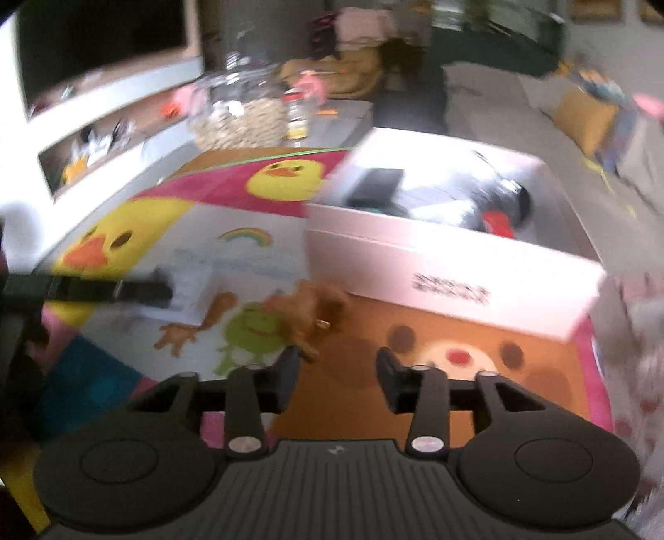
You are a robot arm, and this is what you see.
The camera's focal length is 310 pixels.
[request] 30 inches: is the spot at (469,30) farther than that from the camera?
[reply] yes
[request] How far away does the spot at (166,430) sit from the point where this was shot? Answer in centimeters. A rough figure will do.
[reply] 5
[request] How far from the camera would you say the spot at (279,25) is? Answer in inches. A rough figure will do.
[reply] 115
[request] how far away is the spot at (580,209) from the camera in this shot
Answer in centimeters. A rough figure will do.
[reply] 48
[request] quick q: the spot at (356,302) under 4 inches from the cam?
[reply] no
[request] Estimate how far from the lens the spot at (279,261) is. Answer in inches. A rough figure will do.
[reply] 10
